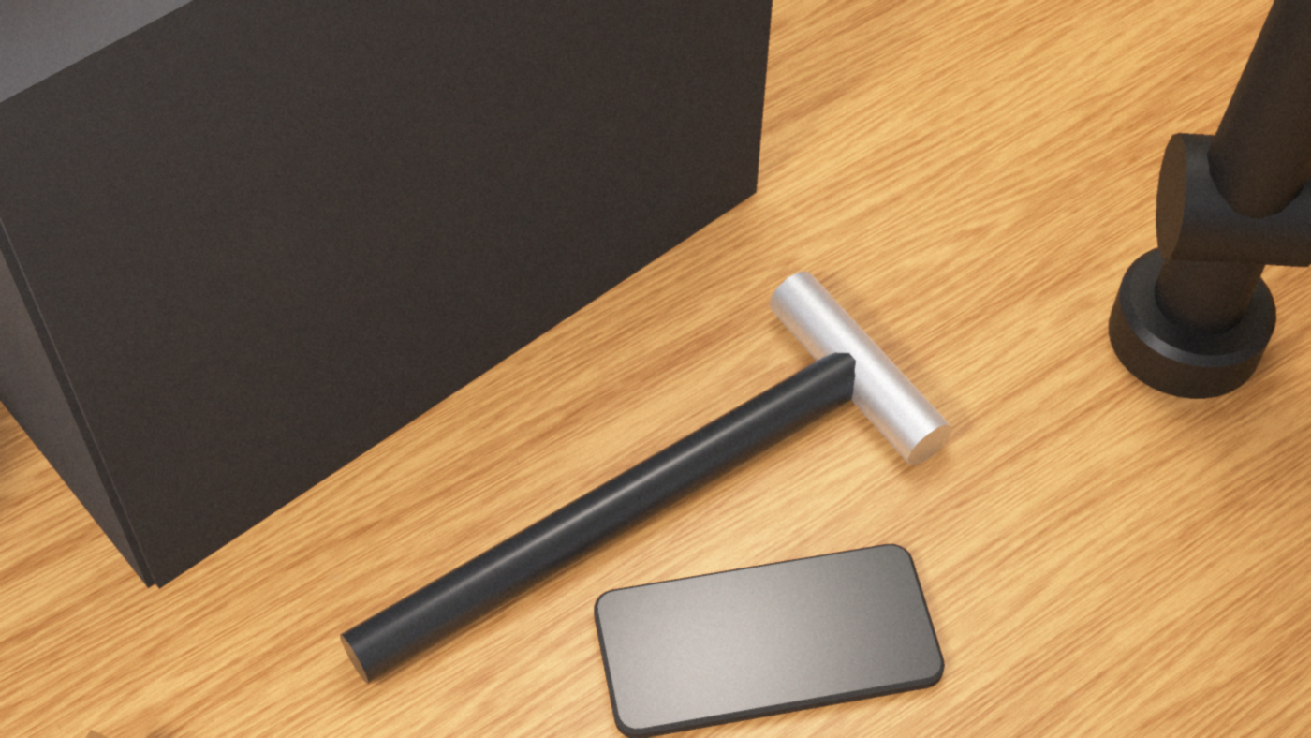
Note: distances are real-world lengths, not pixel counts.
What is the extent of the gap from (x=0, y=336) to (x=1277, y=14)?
0.534 meters

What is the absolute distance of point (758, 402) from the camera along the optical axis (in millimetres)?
896

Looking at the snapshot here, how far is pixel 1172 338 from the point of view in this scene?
90.7 cm

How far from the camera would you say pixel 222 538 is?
2.857 ft

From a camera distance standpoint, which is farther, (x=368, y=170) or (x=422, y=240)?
(x=422, y=240)

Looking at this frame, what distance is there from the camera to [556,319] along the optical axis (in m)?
0.947

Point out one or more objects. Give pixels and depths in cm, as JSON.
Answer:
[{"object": "hammer", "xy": [668, 478], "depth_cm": 87.2}]

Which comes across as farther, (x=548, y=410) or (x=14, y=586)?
(x=548, y=410)

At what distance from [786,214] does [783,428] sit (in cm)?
14.7

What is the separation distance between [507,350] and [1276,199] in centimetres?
36.6

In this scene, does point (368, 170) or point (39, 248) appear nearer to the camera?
point (39, 248)

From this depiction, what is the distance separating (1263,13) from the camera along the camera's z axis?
3.554ft

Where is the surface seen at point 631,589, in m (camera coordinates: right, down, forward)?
(-0.011, 0.100, 0.857)

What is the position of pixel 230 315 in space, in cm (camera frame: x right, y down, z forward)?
(-17.2, -2.2, 76.7)

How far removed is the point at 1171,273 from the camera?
2.937 feet

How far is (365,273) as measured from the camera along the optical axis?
0.811m

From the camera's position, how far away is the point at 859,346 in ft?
2.995

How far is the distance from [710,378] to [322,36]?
30.8 cm
